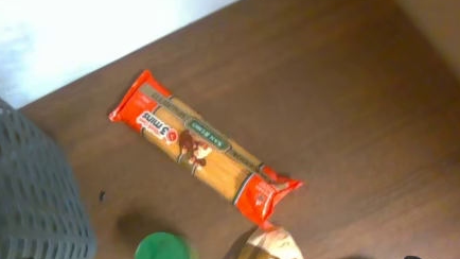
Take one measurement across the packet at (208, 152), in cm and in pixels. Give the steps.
True span ≈ 29.7 cm
Edge pixels: (126, 93), (277, 203)
Span in the image = √((277 - 126)² + (203 - 93)²) = 187 px
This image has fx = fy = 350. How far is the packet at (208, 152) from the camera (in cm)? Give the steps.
Distance = focal length × true span / span in the image = 350 × 29.7 / 187 = 55.6 cm
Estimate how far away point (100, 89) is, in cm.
59.9
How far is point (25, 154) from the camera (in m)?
0.383
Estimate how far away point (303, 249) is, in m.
0.482
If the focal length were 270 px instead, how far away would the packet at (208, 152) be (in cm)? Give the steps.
Distance = focal length × true span / span in the image = 270 × 29.7 / 187 = 42.9 cm
